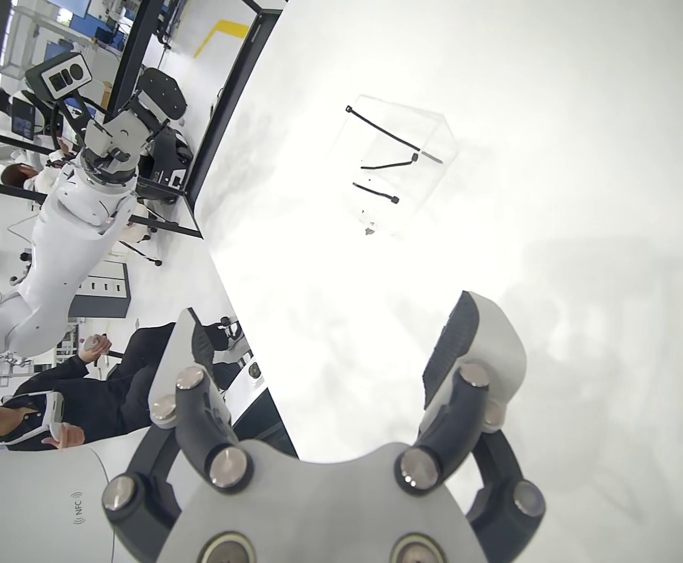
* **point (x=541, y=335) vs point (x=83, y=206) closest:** point (x=541, y=335)
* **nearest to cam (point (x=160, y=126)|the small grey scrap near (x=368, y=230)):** the small grey scrap near (x=368, y=230)
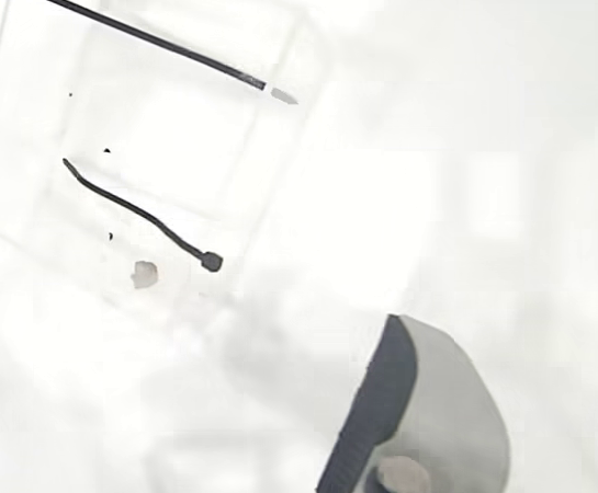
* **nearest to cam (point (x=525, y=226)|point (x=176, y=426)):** point (x=525, y=226)
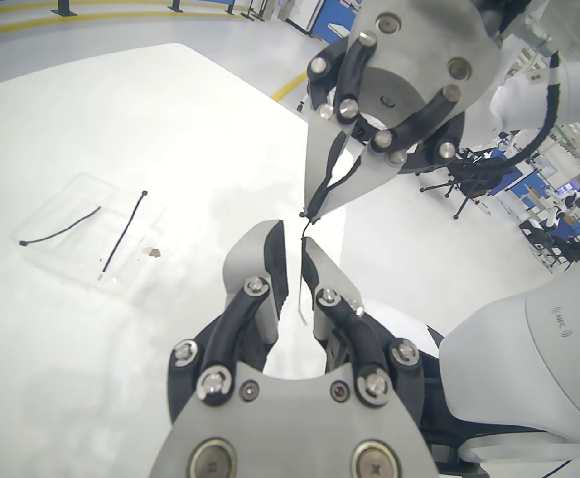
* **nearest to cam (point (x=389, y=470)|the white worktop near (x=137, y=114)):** point (x=389, y=470)
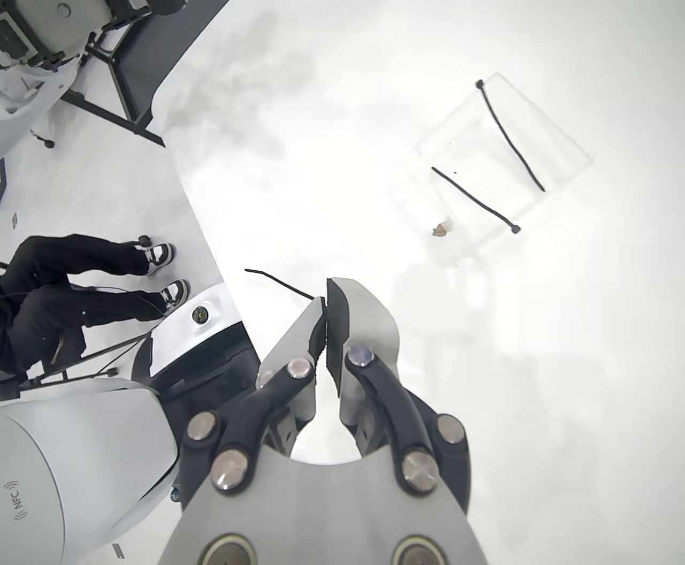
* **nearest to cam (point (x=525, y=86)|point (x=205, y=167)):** point (x=525, y=86)
